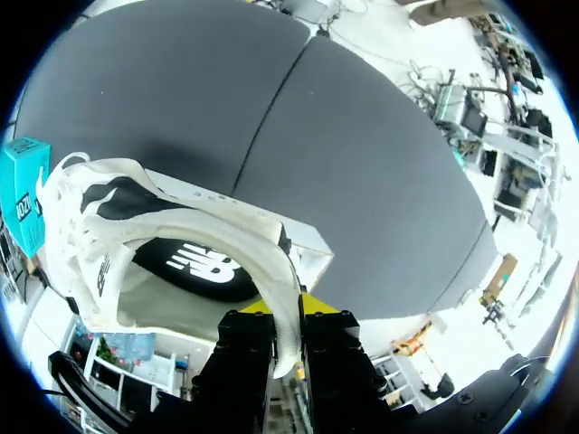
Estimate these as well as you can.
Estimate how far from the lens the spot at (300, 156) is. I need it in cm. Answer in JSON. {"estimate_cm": 33.3}
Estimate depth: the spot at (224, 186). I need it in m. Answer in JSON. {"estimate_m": 0.328}
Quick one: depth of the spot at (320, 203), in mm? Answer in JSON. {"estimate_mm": 382}
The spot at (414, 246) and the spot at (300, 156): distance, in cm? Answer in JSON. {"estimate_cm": 46.3}
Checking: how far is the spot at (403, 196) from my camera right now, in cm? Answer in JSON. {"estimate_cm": 41.9}
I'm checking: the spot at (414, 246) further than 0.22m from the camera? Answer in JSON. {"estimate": true}
